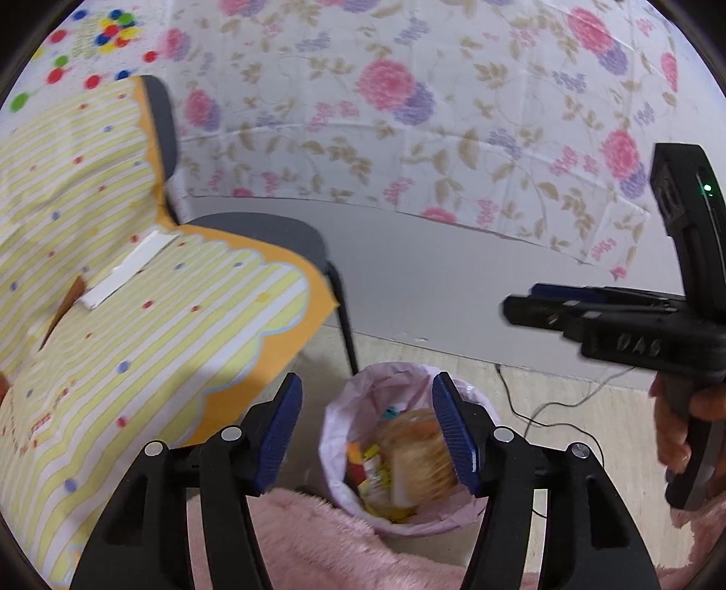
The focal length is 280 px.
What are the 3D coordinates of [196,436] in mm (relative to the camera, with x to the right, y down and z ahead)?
(-138, 104, 181)

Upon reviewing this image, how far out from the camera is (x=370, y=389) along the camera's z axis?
434mm

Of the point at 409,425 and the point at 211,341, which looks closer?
the point at 211,341

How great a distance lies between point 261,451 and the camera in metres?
0.069

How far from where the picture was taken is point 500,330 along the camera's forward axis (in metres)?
0.700

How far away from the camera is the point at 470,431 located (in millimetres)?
76

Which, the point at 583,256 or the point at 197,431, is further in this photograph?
the point at 583,256

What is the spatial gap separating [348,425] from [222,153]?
2.286 ft

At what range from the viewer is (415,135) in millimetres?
456

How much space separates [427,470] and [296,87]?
2.487ft

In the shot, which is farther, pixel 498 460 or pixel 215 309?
pixel 215 309

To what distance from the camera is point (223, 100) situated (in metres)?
0.476

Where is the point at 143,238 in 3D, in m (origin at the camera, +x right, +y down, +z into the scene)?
(-0.423, -0.135, 0.397)

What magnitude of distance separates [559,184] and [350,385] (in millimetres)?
550

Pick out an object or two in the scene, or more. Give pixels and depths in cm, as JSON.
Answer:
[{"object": "bin", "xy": [336, 417], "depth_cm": 37.2}, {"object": "pink fluffy rug", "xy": [317, 545], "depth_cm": 14.2}, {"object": "basket", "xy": [421, 449], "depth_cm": 39.1}]

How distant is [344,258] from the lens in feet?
2.302

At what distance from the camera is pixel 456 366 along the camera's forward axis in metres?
0.789

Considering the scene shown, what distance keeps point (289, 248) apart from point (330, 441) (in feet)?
0.851
